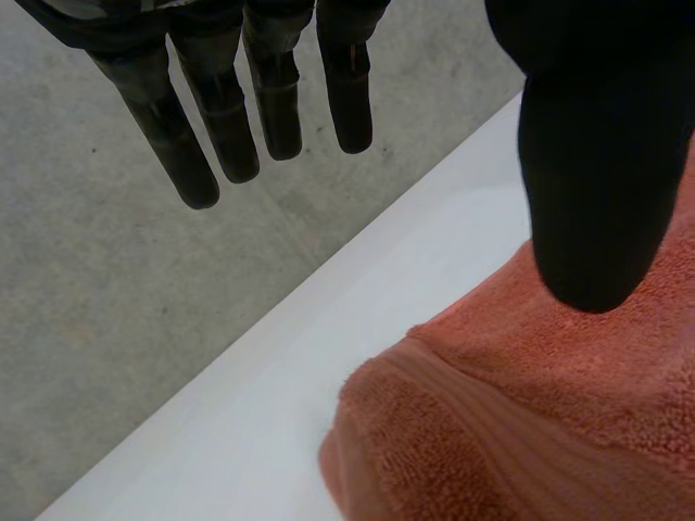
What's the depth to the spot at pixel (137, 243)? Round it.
57cm.

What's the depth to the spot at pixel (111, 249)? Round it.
56cm.

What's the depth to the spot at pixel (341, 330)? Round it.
41cm.

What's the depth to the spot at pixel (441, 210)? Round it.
52cm.

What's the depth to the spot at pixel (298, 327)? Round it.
50cm.

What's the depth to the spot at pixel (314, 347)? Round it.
42cm.

